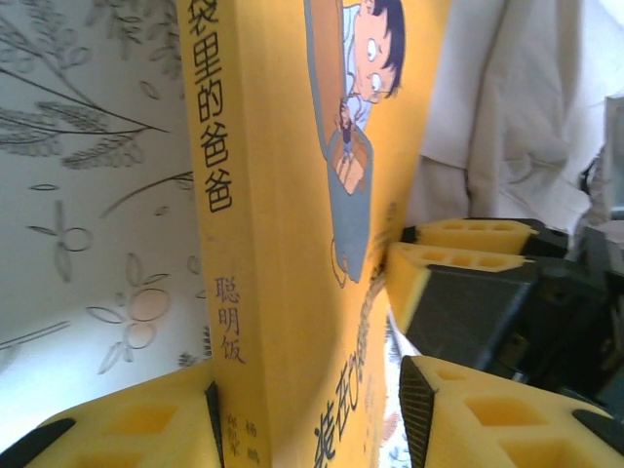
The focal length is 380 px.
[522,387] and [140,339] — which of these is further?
[140,339]

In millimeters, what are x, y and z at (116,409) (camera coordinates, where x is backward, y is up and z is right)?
(-69, -32, -36)

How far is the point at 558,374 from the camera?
13.2 centimetres

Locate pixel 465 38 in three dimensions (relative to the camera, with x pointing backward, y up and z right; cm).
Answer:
(-18.5, 9.6, 7.4)

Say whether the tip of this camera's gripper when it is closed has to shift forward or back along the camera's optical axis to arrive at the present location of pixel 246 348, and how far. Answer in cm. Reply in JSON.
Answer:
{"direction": "back", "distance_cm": 2.0}

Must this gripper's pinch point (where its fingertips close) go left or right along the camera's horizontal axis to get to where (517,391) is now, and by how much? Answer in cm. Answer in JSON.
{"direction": "right", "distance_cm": 3.6}

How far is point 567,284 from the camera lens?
131 millimetres

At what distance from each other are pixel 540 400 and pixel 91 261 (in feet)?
0.358

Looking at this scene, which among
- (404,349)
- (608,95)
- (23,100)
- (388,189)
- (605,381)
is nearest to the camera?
(23,100)

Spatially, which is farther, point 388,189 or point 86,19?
point 388,189

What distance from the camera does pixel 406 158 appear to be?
0.594 feet

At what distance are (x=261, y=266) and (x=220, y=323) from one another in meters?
0.014

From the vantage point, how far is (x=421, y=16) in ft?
0.506

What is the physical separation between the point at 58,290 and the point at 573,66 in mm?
331

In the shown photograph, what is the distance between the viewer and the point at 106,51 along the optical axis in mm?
93

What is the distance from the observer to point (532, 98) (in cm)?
23.3

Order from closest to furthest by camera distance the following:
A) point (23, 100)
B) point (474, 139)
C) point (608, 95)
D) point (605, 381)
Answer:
point (23, 100) < point (605, 381) < point (474, 139) < point (608, 95)

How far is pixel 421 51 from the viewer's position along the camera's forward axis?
0.538 feet

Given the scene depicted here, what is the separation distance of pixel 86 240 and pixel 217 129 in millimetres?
57

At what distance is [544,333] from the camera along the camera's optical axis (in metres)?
0.139

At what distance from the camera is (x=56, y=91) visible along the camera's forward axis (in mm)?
87

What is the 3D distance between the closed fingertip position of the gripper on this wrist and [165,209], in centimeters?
6.6

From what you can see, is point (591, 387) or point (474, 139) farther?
point (474, 139)

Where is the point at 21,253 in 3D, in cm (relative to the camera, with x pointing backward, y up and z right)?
(-9.0, -0.4, -7.0)

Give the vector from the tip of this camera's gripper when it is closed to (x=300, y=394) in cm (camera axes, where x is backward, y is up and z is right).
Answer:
(0.3, -0.4, -0.5)

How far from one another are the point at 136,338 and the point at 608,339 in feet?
0.497
